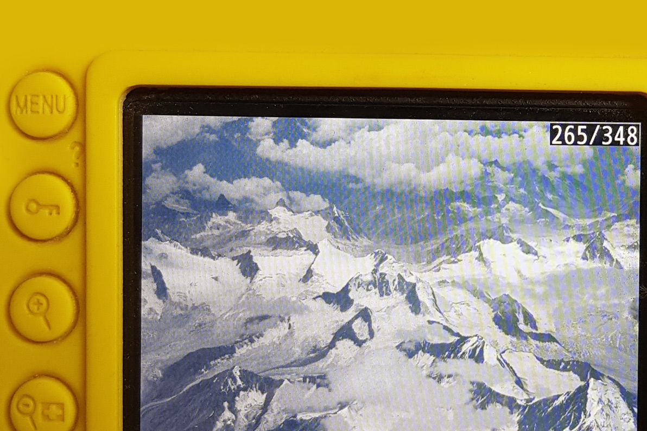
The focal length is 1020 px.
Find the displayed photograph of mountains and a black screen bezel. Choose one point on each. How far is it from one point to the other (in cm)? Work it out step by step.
Displayed photograph of mountains: at (386, 285), depth ≈ 13.4 cm
Black screen bezel: at (386, 109), depth ≈ 13.3 cm
Offset in the image plane ≈ 2.3 cm
Depth offset = 13.4 − 13.3 = 0.1 cm
Distance = √(offset in the image plane² + depth offset²) = √(2.3² + 0.1²) = 2.3 cm
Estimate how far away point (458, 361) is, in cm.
13.4
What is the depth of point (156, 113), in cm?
13.3
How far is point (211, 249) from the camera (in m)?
0.133
